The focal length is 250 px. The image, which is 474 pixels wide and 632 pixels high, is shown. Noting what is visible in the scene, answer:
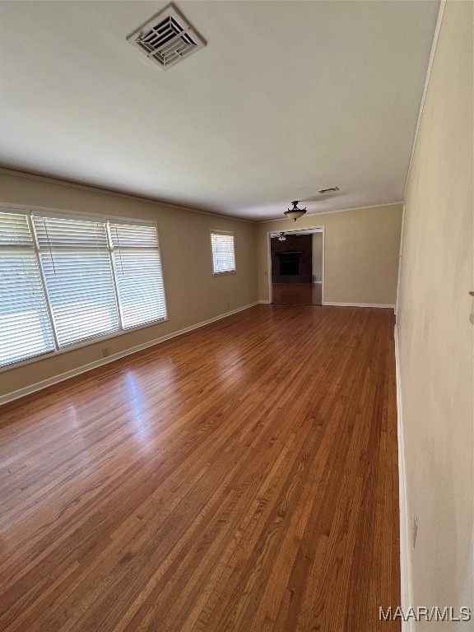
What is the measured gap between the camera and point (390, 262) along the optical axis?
6.12m

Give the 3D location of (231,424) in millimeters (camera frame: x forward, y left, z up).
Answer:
(2311, 49, -995)

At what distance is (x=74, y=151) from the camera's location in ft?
8.02

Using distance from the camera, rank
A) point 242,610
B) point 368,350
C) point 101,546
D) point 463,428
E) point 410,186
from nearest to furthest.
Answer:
point 463,428
point 242,610
point 101,546
point 410,186
point 368,350

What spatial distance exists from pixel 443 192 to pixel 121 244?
416cm

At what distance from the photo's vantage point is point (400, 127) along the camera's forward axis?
2.26 meters

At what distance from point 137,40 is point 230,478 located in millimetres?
2585

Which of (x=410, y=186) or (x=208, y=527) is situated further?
(x=410, y=186)

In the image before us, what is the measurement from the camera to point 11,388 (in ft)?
9.68

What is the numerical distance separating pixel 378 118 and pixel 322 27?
1159mm

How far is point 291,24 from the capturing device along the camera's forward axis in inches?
47.8

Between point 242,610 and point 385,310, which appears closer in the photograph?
point 242,610

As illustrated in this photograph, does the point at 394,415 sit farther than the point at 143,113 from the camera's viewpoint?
Yes

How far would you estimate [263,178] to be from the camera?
3.53 meters

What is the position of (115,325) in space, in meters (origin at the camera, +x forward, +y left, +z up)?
(4.07, 1.97, -0.15)

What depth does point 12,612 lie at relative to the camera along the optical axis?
1106 millimetres

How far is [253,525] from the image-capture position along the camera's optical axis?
1408 millimetres

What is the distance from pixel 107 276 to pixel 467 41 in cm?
413

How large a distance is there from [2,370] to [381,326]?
5.95 meters

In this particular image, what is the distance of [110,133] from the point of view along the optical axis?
2.14 meters

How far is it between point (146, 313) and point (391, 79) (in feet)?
13.9

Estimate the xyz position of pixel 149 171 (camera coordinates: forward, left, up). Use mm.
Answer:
(3088, 1077, 1776)

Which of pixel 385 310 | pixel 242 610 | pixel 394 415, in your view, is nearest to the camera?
pixel 242 610
